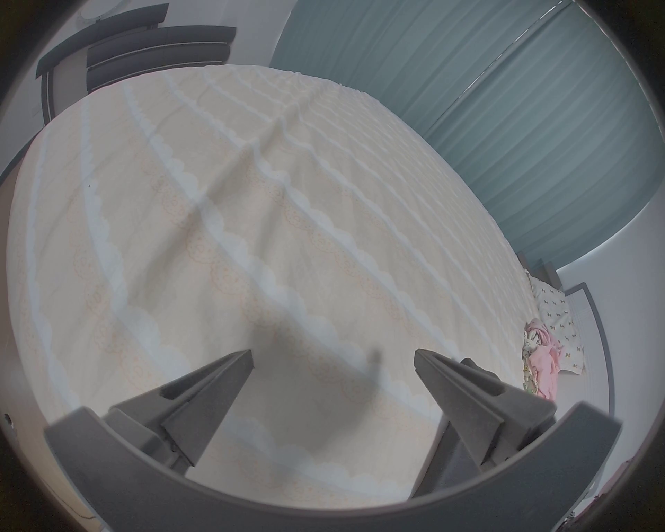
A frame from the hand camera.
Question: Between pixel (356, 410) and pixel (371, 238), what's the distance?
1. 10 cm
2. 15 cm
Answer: 2

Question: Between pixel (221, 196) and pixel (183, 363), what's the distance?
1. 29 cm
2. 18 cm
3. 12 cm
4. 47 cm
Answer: 3

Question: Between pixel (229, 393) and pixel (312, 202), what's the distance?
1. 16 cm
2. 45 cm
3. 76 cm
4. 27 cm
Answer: 1

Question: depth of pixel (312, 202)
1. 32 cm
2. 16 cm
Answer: 2

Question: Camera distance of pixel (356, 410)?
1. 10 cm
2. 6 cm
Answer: 1

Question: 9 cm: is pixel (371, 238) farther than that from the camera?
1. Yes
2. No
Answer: 1

